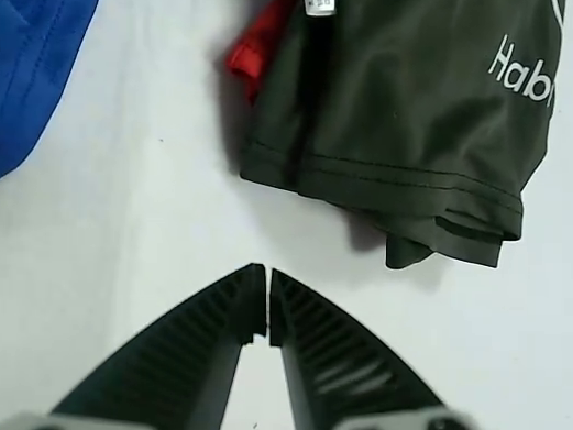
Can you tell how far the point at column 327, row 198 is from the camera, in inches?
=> Around 7.9 in
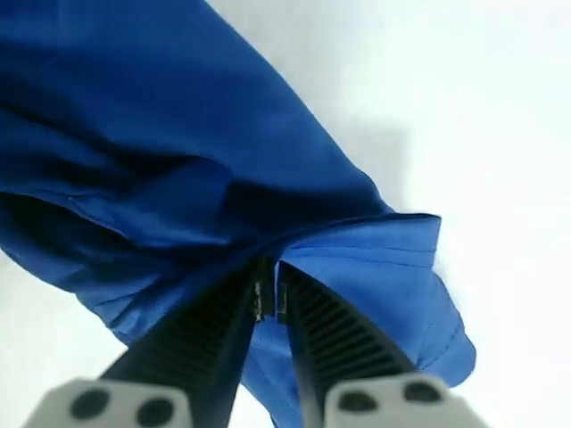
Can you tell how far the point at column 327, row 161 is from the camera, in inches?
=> Around 5.9 in
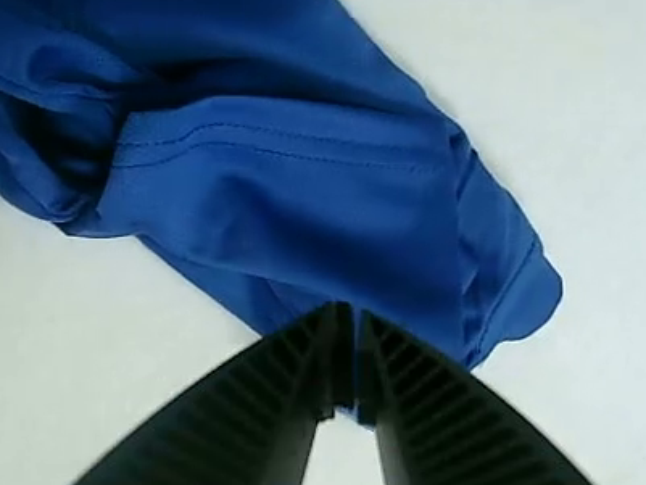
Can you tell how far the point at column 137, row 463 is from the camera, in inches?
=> Around 3.7 in
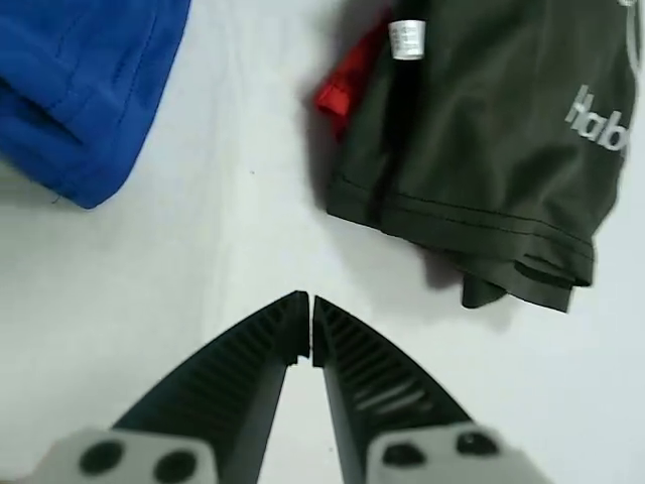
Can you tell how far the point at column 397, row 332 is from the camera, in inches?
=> Around 8.9 in
